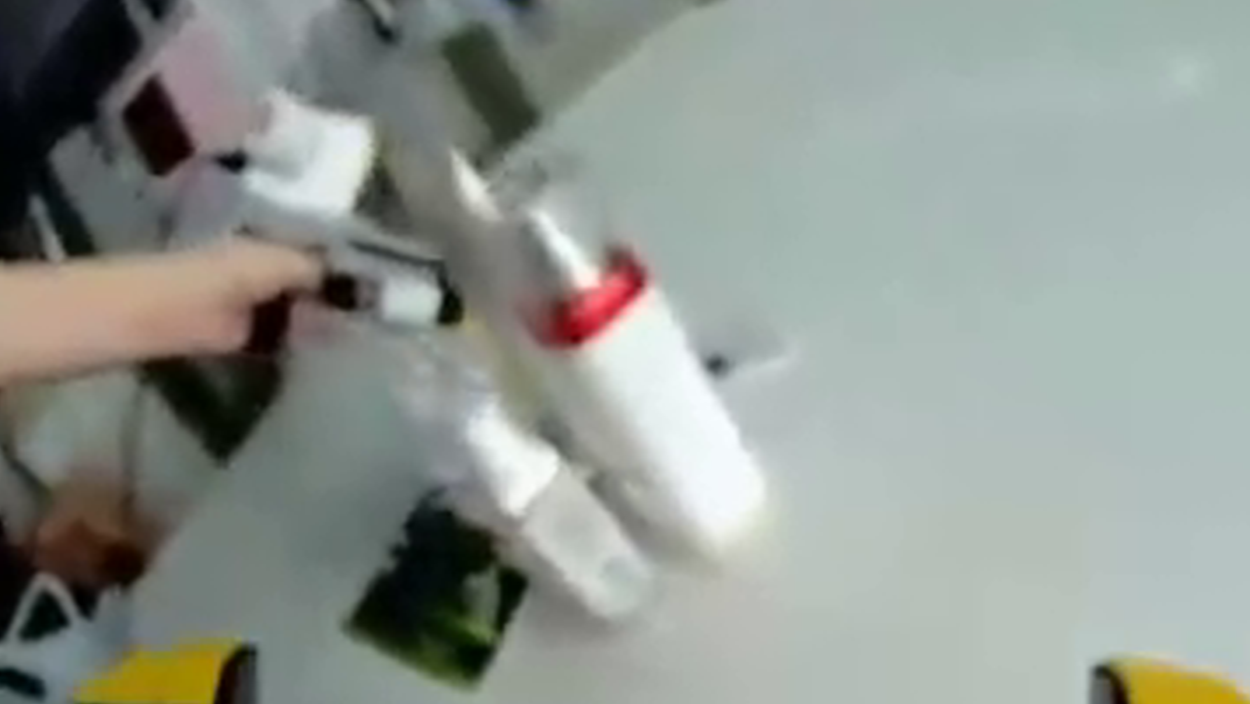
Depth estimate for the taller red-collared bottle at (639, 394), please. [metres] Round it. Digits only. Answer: 0.24
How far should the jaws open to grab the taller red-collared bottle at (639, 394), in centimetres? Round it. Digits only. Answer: 5
